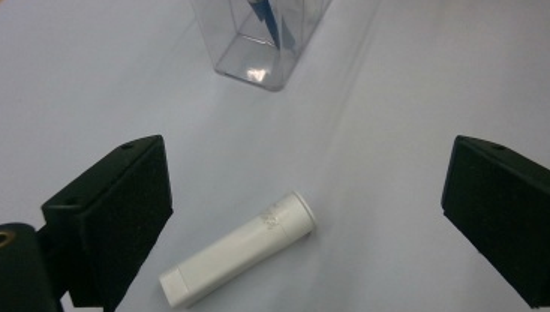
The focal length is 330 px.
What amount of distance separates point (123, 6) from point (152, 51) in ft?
0.22

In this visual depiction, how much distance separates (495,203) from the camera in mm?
71

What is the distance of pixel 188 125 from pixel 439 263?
186mm

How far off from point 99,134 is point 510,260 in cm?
25.0

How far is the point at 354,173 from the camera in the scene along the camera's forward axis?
21.1cm

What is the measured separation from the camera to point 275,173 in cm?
21.5

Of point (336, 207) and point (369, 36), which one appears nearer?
point (336, 207)

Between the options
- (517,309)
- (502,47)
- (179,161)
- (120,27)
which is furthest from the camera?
(120,27)

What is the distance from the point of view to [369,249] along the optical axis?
188 millimetres

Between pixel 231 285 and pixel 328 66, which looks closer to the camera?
pixel 231 285

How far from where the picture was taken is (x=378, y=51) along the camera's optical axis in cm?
25.5

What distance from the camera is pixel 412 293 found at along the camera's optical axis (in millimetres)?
175

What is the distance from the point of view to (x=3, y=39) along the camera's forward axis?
0.947ft

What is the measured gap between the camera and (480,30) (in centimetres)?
25.7

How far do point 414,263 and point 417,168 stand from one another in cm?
6.1

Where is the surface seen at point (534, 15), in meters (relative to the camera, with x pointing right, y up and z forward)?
(0.211, 0.114, 0.260)

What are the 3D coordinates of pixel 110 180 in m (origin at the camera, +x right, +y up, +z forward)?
(-0.034, -0.005, 0.069)

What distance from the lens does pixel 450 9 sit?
0.885ft

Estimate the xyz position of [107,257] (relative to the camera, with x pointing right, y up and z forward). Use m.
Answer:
(-0.033, -0.020, 0.065)

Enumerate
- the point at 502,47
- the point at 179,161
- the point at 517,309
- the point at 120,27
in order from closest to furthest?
the point at 517,309 → the point at 179,161 → the point at 502,47 → the point at 120,27

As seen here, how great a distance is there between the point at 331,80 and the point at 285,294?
0.15 m

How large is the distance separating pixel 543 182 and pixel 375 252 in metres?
0.14

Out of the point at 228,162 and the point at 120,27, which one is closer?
the point at 228,162
